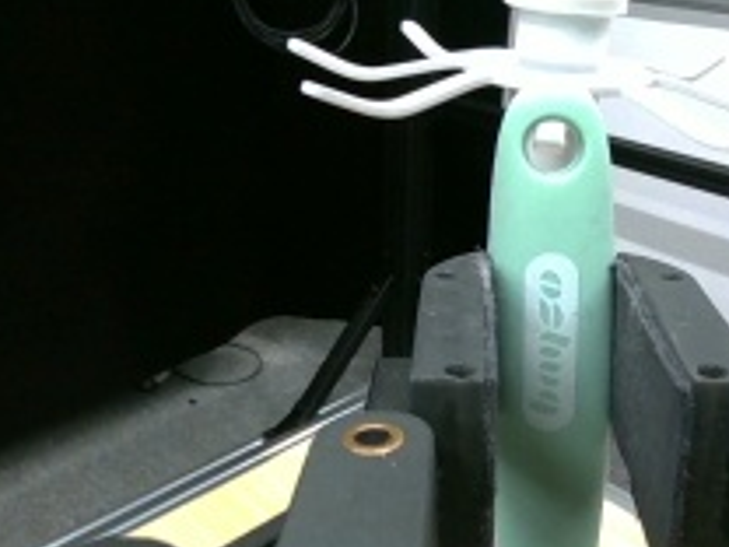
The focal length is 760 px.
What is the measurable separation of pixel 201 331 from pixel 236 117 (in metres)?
0.535

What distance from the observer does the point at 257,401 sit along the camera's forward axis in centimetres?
192.8

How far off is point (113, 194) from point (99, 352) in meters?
0.363

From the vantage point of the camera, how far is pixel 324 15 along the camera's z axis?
163.2 cm

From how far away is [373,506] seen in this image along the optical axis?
2.40 inches

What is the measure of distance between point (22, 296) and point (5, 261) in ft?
0.286

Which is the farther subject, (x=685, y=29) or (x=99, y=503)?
(x=99, y=503)

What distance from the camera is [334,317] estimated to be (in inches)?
83.17

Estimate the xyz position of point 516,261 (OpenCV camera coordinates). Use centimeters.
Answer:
(2.1, -0.2, 10.2)

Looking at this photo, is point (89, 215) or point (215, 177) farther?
point (215, 177)

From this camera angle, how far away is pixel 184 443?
1.803 meters

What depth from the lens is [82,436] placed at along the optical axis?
183.5cm

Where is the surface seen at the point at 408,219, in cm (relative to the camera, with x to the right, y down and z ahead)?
(9.8, -11.4, 160.5)

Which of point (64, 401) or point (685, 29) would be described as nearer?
point (685, 29)

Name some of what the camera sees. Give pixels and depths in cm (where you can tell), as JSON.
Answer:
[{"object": "green spatula handle", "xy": [552, 359], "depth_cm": 10.6}, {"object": "hooks", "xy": [394, 75]}]

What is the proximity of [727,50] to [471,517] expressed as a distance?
1471mm

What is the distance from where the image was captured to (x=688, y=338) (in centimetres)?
7.8

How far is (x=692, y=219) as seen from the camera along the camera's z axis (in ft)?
4.855
